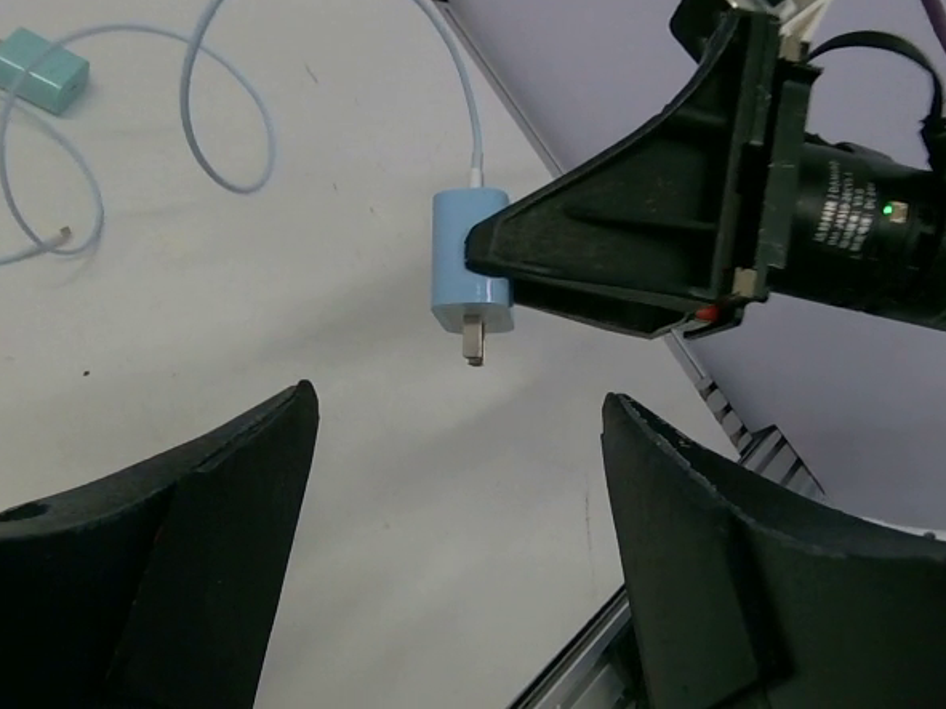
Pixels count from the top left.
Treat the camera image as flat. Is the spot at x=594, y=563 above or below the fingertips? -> below
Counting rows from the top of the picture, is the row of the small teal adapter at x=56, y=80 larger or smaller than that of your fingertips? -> smaller
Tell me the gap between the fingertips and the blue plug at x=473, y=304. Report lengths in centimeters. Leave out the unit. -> 6.7
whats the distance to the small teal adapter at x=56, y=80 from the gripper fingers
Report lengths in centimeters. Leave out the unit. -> 41.7
